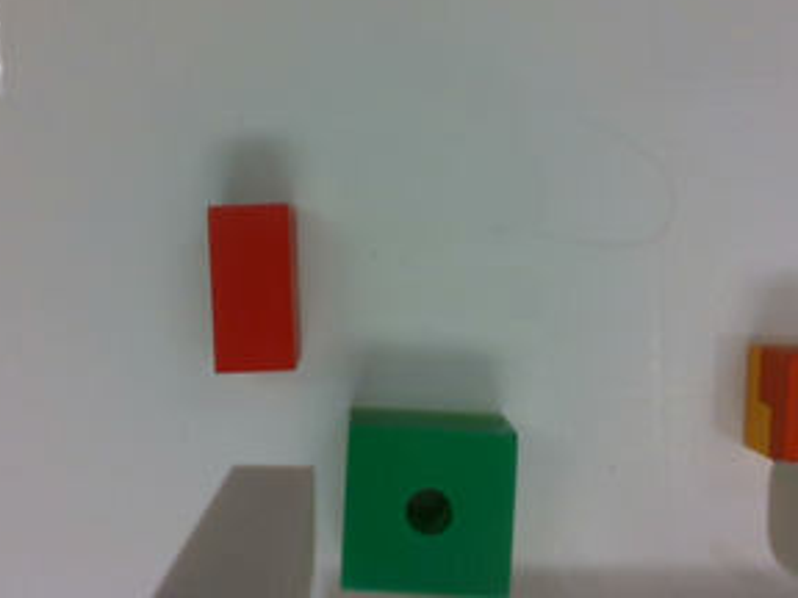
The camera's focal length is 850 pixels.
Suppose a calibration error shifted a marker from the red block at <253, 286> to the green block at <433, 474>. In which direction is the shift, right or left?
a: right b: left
a
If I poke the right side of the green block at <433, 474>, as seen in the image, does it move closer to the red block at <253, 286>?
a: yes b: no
a
